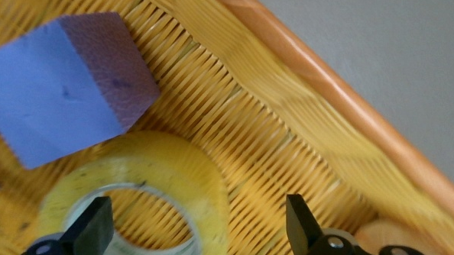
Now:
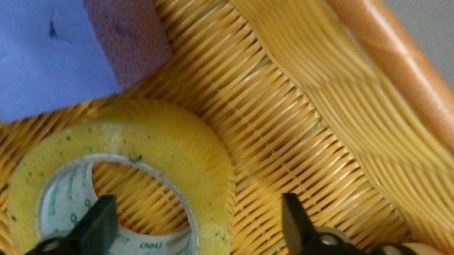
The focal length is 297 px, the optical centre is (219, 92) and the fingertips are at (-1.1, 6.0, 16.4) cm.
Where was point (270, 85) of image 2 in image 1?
[244, 107]
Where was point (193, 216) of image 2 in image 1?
[193, 226]
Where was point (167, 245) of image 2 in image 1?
out of view
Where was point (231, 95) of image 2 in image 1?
[214, 119]
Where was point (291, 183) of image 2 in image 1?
[275, 186]
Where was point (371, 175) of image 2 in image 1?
[337, 170]
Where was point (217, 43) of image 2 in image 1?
[196, 78]
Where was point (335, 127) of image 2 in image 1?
[301, 135]
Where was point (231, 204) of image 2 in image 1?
[226, 212]
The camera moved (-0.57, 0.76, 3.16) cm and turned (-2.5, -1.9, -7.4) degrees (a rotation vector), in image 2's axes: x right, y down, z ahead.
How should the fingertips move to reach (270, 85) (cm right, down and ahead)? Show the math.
Match in image 1: (244, 107)
Lens distortion: small
With the camera's turn undone = (244, 107) rotated by (2.5, 1.9, 7.4) degrees = (253, 98)
Parallax in x = 253 - 270 = -17 px
Pixels from centre = 253 - 219 = 34 px
Depth = (focal length * move right - pixels from centre * move ahead) / parallax = (297 * (-0.57) - 34 * 3.16) / (-17) = (-169.29 - 107.44) / (-17) = -276.73 / (-17) = 16.3 cm
Right of the camera = (x - centre x) * depth / focal length = (270 - 219) * 16.3 / 297 = 2.8 cm
Down from the camera = (y - centre y) * depth / focal length = (85 - 92) * 16.3 / 297 = -0.4 cm
Offset = (right, down, depth) - fingertips = (2.8, -0.4, 16.3) - (-1.1, 6.0, 16.4) = (3.9, -6.4, -0.1) cm
Is that point where the fingertips would close? no
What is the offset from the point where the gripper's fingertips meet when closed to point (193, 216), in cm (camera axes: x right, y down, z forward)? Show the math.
Match in image 1: (193, 226)
Lens distortion: small
With the camera's turn undone = (193, 226) rotated by (2.5, 1.9, 7.4) degrees = (187, 207)
Parallax in y = 207 - 216 = -9 px, too small to triangulate
Depth by eye ≈ 13.3 cm
Right of the camera = (x - centre x) * depth / focal length = (193 - 219) * 13.3 / 297 = -1.2 cm
Down from the camera = (y - centre y) * depth / focal length = (216 - 92) * 13.3 / 297 = 5.6 cm
Offset = (right, down, depth) - fingertips = (-1.2, 5.6, 13.3) - (-1.1, 6.0, 16.4) = (-0.1, -0.4, -3.1) cm
Is that point where the fingertips would close? maybe
